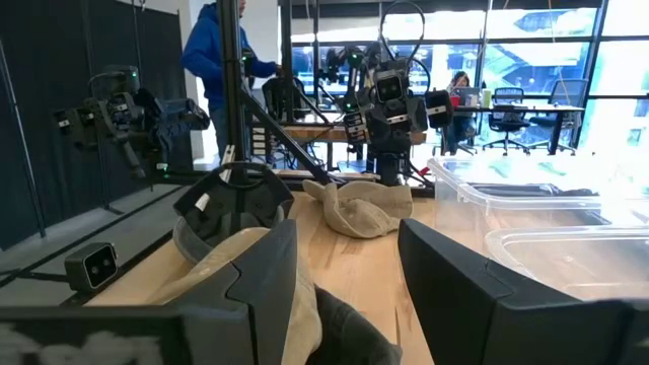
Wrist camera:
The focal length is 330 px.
camera to the surface at (116, 185) distance pls

roughly 9.6 feet

camera to the surface at (71, 59) distance pls

roughly 7.9 feet

camera to the surface at (445, 53) distance pls

roughly 12.8 feet

camera to the surface at (410, 25) distance pls

roughly 12.0 feet

